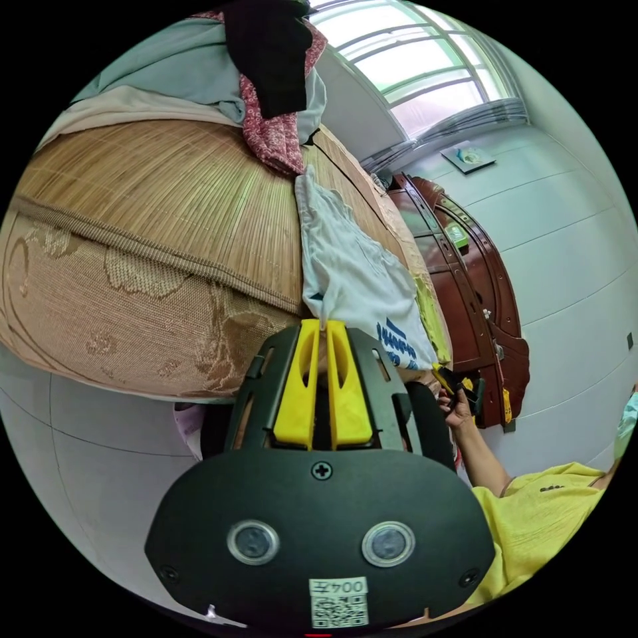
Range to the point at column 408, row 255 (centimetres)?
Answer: 122.2
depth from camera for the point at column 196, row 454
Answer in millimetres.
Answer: 475
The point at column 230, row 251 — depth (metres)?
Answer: 0.162
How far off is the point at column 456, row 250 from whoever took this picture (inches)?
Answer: 47.4
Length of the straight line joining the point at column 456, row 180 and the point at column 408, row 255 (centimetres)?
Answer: 157.1
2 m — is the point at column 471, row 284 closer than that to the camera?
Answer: yep
